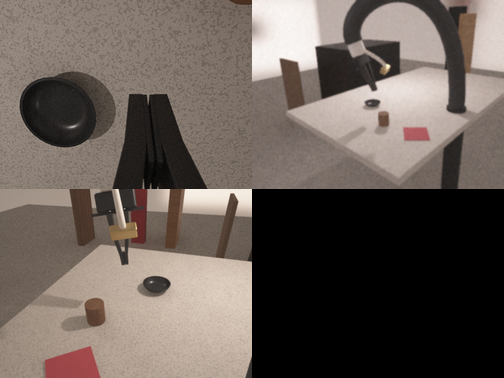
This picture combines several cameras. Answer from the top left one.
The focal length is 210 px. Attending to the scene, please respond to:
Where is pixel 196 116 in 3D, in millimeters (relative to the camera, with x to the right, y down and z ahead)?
(77, 24, 227)

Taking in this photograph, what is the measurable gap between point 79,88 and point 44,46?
59mm

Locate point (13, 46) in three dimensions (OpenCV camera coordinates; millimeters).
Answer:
(-119, -50, 221)

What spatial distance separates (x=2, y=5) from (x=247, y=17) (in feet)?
0.754

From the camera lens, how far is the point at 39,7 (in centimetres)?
20.2

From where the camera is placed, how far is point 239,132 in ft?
0.747

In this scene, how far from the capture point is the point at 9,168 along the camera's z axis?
11.51 inches

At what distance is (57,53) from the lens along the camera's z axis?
218 mm

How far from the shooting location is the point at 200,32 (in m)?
0.193

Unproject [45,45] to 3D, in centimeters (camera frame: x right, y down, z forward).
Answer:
(-8.3, -5.1, 21.6)

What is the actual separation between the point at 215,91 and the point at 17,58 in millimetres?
211

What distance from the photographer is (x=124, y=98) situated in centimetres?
22.9

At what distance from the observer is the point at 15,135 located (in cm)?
26.7

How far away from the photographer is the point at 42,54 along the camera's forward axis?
0.721 feet

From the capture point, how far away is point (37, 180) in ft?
0.967

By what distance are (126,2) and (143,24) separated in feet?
0.081

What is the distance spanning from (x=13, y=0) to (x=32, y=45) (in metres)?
0.045
